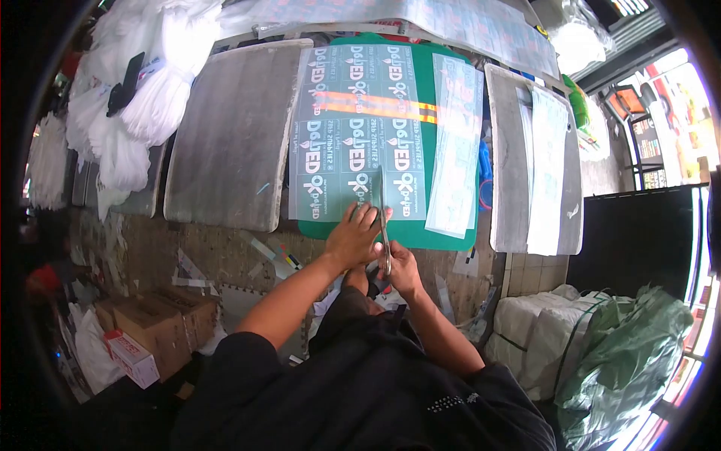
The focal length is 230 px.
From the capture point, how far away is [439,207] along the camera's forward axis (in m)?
0.498

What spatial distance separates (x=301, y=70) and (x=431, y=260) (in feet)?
3.805

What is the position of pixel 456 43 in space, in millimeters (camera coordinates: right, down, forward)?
(241, -527, 496)

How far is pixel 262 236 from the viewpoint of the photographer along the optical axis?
1.285 metres

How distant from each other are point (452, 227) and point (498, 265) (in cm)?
111.5

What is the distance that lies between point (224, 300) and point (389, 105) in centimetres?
145.5

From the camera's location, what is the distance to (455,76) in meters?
0.508

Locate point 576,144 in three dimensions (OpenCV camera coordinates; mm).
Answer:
(695, -269, 531)

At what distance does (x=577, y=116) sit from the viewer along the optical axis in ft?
2.589

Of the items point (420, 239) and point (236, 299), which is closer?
point (420, 239)

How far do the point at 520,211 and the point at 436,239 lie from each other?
25.4 centimetres

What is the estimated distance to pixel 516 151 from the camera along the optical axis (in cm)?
51.8

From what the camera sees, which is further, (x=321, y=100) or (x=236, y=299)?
(x=236, y=299)

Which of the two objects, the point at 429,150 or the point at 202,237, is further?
the point at 202,237

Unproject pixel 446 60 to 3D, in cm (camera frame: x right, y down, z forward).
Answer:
(20.4, -45.6, 50.8)

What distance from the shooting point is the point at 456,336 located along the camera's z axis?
356 millimetres

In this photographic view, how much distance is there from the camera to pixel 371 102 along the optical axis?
0.491 meters

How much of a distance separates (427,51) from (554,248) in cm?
67.3

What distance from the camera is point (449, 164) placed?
50.0 centimetres

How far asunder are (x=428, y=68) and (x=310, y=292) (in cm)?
60.3

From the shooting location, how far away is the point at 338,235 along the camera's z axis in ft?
1.537
